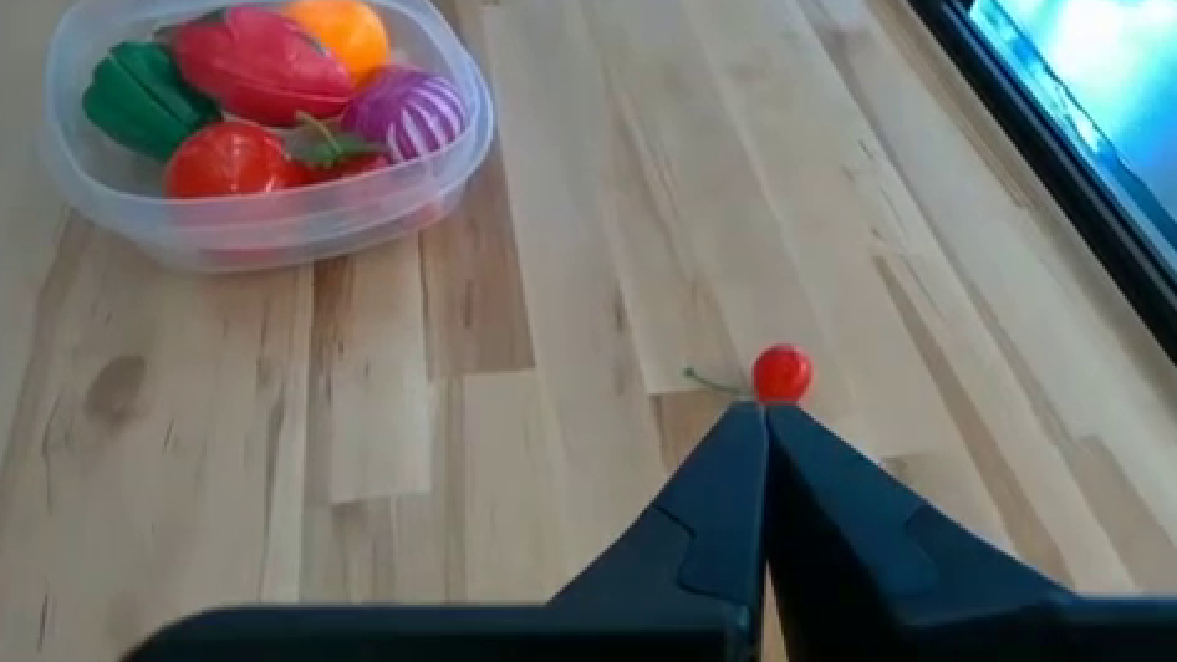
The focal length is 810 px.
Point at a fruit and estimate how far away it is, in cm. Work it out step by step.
Location: (145, 108)
Edge pixels: (108, 134), (177, 73)
Apparent span = sqrt((177 - 108)^2 + (134 - 73)^2) = 92 px
Actual span ≈ 3.8 cm
Depth = focal length * actual span / apparent span = 810 * 3.8 / 92 = 33.5 cm
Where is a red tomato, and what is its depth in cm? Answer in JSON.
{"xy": [227, 160], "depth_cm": 31.6}
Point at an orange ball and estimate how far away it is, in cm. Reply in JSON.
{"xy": [334, 18], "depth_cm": 38.6}
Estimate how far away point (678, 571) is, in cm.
6.3
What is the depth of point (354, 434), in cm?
30.5
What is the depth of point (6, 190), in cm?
34.7
